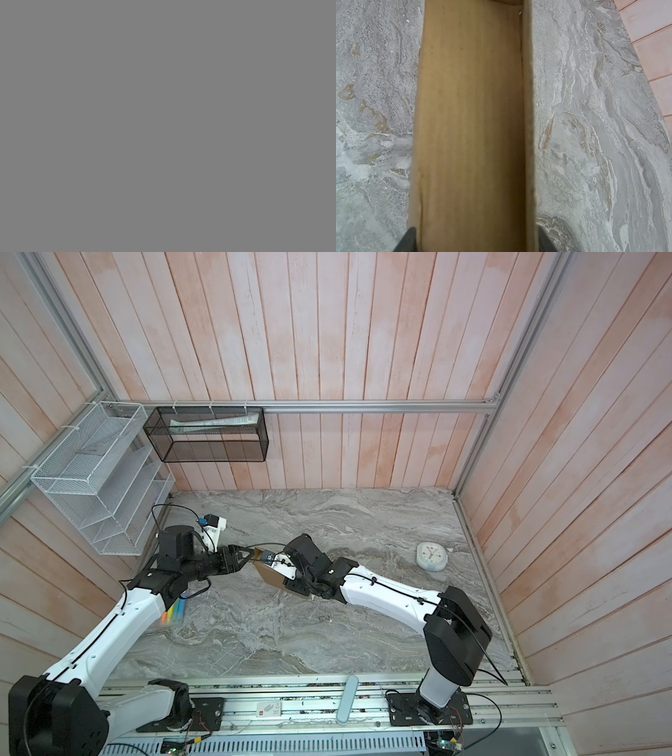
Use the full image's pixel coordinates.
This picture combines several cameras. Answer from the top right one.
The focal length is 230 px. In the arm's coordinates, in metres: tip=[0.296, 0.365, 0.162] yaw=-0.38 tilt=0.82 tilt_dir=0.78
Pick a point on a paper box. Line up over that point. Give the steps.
Paper box: pixel (473, 157)
Going straight down, the gripper lands at: (470, 239)
Error right in the picture ≈ -0.002 m
Error up in the picture ≈ 0.030 m
Picture right, in the arm's axes = (cos(yaw), sin(yaw)) = (cos(-0.38), sin(-0.38)) = (0.929, -0.371)
Picture up, in the arm's axes = (-sin(yaw), cos(yaw)) = (0.371, 0.929)
Move = error right · picture right + error up · picture up = -0.002 · (0.929, -0.371) + 0.030 · (0.371, 0.929) = (0.009, 0.029) m
New position = tip + move = (0.296, 0.365) + (0.009, 0.029) = (0.305, 0.394) m
Length of the move = √(0.009² + 0.029²) = 0.030 m
Lined up already (within 0.02 m)? 0.030 ≥ 0.02, so no
